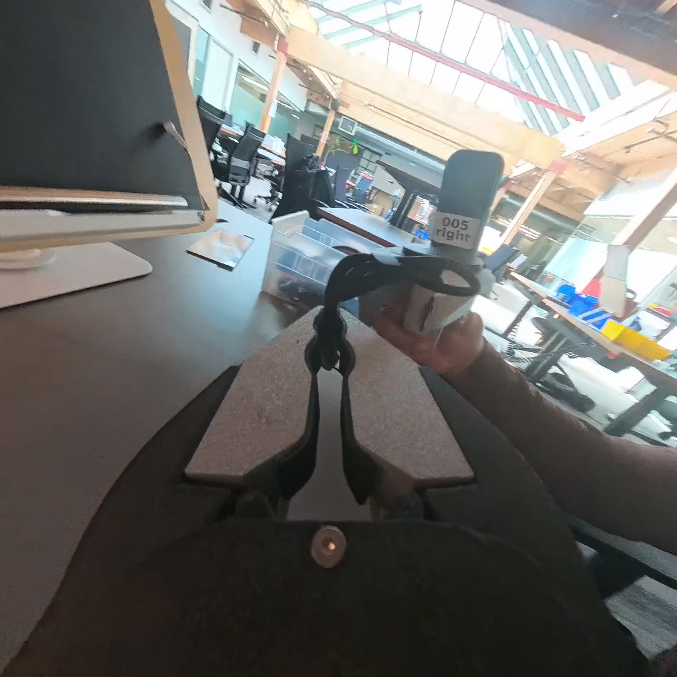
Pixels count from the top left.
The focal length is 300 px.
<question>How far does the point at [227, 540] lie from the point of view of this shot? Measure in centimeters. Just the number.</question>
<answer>5.0</answer>
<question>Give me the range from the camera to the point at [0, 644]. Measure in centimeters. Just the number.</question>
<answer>10.7</answer>
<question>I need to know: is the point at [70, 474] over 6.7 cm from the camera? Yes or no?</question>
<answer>Yes</answer>
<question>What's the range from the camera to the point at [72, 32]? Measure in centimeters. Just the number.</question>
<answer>21.3</answer>
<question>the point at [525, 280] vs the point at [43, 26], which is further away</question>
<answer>point at [525, 280]</answer>
